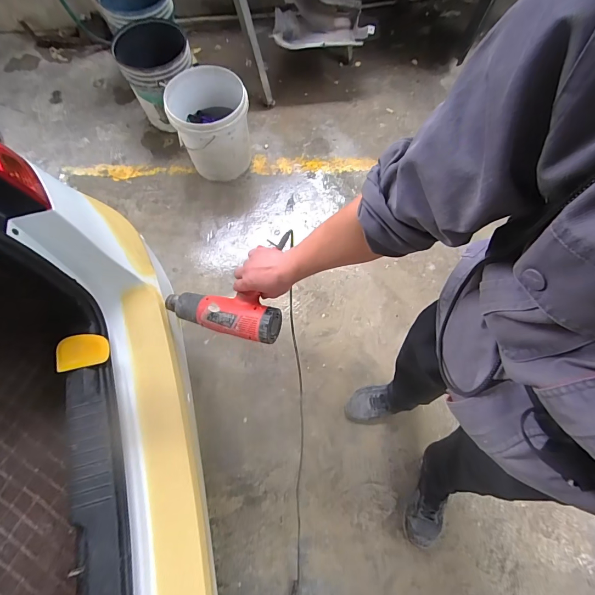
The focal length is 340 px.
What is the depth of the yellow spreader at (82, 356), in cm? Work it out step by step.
Edge pixels: (55, 357), (109, 345)
Physical size ≈ 10.6 cm
Apparent size = √((109 - 55)² + (357 - 345)²) = 55 px
Distance = focal length × physical size / apparent size = 340 × 10.6 / 55 = 65.5 cm
